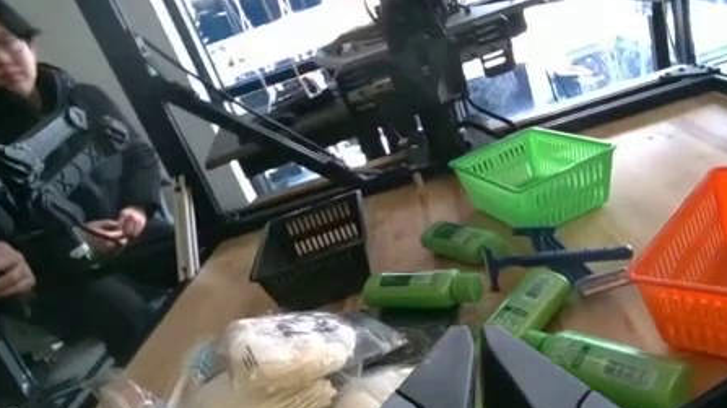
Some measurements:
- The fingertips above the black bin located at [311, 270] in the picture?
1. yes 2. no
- 2
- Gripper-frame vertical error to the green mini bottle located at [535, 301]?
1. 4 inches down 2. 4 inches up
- 1
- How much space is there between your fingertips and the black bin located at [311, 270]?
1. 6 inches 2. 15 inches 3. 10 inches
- 2
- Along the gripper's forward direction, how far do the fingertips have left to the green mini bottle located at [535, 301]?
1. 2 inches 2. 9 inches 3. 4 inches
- 2
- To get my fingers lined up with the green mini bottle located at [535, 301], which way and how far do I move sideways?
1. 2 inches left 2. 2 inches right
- 2
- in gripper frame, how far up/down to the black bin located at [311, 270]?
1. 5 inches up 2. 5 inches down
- 2
